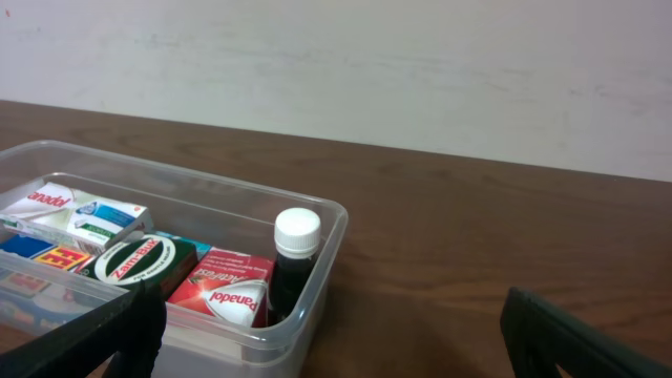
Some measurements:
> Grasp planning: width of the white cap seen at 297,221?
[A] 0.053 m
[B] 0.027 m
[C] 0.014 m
[B] 0.027 m
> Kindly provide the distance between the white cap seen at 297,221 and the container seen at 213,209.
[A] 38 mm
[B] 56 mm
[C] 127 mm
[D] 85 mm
[C] 127 mm
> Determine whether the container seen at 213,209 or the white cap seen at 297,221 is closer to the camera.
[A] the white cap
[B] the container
[A] the white cap
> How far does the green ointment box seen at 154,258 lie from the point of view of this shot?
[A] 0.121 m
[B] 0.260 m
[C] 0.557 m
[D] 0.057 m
[B] 0.260 m
